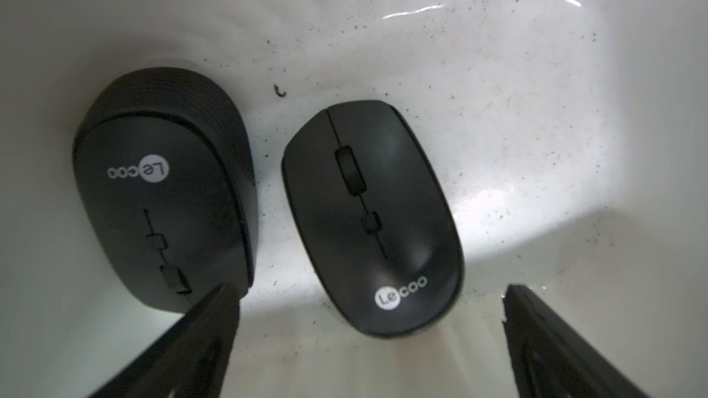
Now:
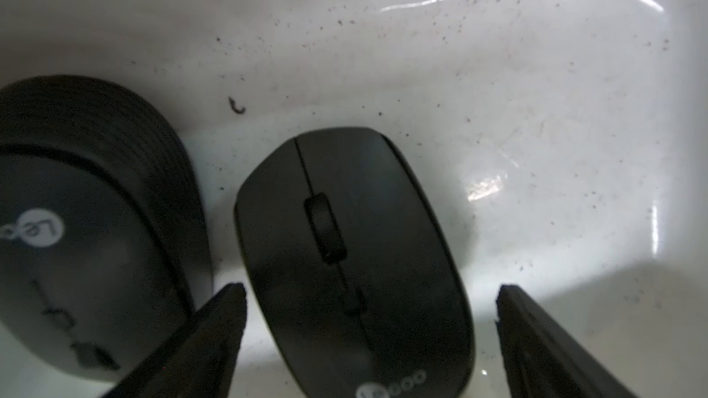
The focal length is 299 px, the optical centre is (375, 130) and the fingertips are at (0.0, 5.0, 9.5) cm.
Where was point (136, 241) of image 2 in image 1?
[216, 181]
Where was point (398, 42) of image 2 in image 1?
[398, 41]
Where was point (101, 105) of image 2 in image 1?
[190, 85]
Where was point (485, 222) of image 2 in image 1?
[470, 178]
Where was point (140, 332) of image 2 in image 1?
[212, 256]
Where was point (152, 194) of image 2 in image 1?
[226, 149]
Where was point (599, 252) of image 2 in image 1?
[562, 202]
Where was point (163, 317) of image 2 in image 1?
[230, 243]
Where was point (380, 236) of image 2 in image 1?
[389, 181]
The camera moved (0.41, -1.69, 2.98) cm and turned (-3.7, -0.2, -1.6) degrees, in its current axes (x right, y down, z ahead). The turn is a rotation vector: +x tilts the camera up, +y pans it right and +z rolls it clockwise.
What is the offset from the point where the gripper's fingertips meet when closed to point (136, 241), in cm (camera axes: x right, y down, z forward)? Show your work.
Match in image 1: (216, 181)
Lens distortion: small
With the camera's turn undone = (216, 181) rotated by (3.7, 0.2, 1.6) degrees = (218, 157)
Parallax in y = 157 - 241 = -84 px
Pixels from centre = 157 - 130 = 27 px
Depth = (focal length * move down - pixels from centre * move ahead) / parallax = (299 * (-1.69) - 27 * 2.98) / (-84) = (-505.31 - 80.46) / (-84) = -585.77 / (-84) = 7.0 cm
Right of the camera: about -5.6 cm
Down from the camera: about 2.4 cm
From the fingertips = (right, down, depth) - fingertips = (-5.6, 2.4, 7.0) - (0.0, 5.0, 9.5) = (-5.6, -2.6, -2.5) cm
Would closing now pinch that exact spot? no
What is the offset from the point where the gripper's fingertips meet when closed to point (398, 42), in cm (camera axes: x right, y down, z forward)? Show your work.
Match in image 1: (398, 41)
Lens distortion: small, but non-square pixels can throw off triangulation
Depth: about 8.7 cm
Right of the camera: about 0.7 cm
Down from the camera: about -2.4 cm
From the fingertips = (right, down, depth) - fingertips = (0.7, -2.4, 8.7) - (0.0, 5.0, 9.5) = (0.7, -7.4, -0.8) cm
Would closing now pinch that exact spot? no
